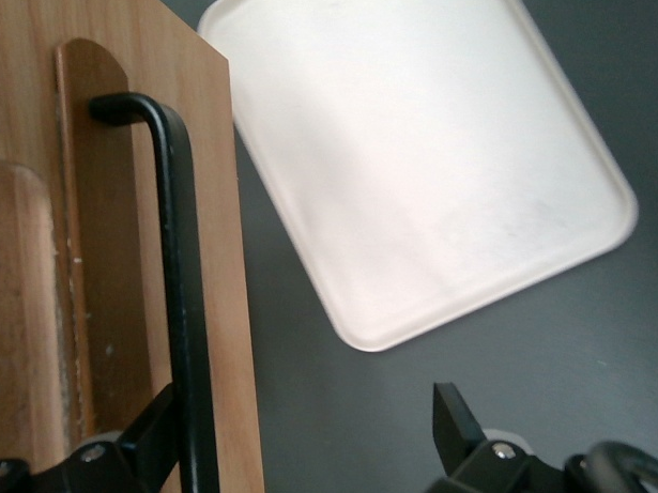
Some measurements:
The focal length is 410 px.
[request] Estimate depth: the spot at [185, 219]. Answer in metres.
[reply] 0.138 meters
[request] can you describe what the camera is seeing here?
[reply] there's a wooden board or box with a black handle on the left, and a flat, pale tray with rounded corners at the upper right. black gripper parts poke in along the bottom edge, and the background is dark grey.
[request] Tell me the depth offset from the spot at [60, 131] to the spot at [118, 66]. Answer in metres.
[reply] 0.026 meters
[request] Along the viewing direction, how far away is the handle seen at [184, 292] in metres?
[reply] 0.133 meters
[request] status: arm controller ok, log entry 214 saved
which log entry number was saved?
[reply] entry 214
[request] Please report the distance between the lens and the spot at [199, 415]. Answer in metres.
[reply] 0.130 meters
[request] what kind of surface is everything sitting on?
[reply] it's a plain, smooth, dark grey surface.
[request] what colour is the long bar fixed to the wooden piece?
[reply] black
